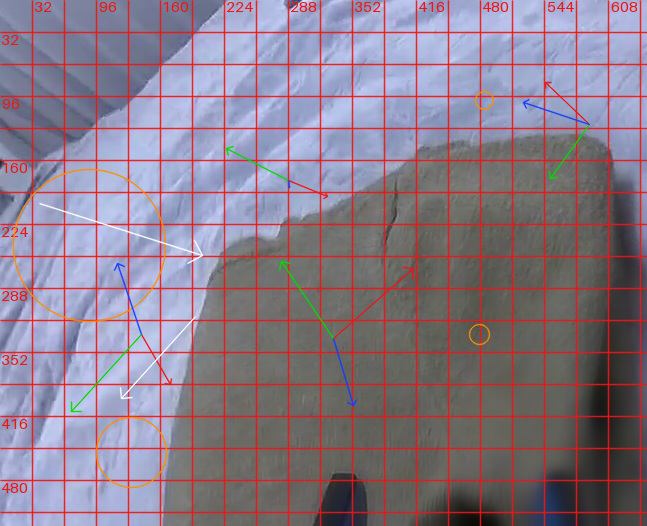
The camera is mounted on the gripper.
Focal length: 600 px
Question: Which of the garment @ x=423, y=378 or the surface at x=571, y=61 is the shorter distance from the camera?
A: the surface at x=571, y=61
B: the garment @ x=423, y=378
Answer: B: the garment @ x=423, y=378

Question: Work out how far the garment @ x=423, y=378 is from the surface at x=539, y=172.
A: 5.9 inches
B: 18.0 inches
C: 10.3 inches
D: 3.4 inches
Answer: D: 3.4 inches

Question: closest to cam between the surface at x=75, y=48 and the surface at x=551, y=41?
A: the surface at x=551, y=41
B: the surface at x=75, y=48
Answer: A: the surface at x=551, y=41

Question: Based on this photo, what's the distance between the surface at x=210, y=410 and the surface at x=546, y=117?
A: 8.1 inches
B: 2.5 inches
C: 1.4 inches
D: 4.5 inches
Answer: A: 8.1 inches

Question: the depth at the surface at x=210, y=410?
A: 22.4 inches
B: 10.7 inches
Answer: B: 10.7 inches

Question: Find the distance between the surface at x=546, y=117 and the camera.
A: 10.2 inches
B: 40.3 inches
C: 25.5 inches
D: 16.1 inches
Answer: A: 10.2 inches

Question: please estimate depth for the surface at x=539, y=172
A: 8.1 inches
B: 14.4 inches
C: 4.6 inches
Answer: A: 8.1 inches

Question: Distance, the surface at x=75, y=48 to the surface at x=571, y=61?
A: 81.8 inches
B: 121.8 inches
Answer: A: 81.8 inches

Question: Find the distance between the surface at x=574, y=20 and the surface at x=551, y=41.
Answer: 0.8 inches.

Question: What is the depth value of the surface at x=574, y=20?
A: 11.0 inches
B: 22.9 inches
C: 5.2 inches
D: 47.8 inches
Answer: A: 11.0 inches

